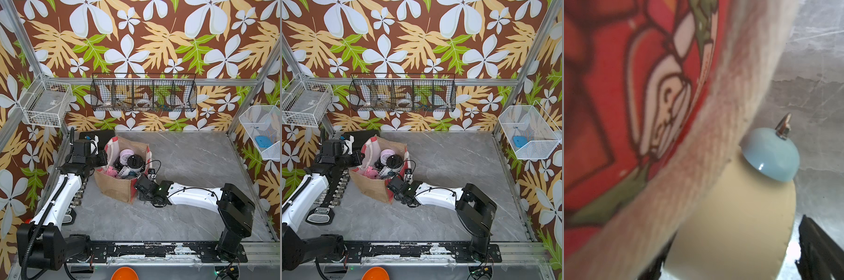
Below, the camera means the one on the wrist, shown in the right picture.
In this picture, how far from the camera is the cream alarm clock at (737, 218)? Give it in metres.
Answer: Roughly 0.07 m from the viewpoint.
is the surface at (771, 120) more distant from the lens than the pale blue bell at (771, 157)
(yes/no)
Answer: Yes.
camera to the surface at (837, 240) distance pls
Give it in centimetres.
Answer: 12 cm, roughly.
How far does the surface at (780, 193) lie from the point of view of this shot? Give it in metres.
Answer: It's about 0.08 m away.
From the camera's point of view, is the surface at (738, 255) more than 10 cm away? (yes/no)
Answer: No.
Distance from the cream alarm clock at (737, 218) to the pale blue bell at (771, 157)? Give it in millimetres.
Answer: Roughly 31 mm.
